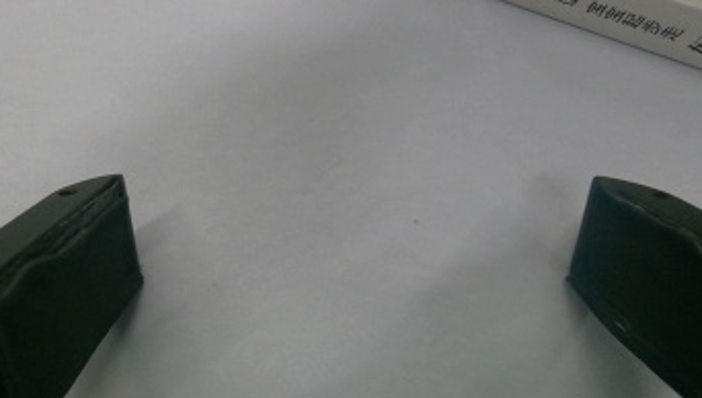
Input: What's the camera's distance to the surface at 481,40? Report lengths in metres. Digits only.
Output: 0.123
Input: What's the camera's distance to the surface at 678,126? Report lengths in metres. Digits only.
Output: 0.116
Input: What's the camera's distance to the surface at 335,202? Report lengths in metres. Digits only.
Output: 0.103
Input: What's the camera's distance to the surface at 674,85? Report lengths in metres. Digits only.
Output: 0.121
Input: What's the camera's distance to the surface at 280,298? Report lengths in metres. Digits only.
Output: 0.093
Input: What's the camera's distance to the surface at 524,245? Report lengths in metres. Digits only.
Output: 0.101
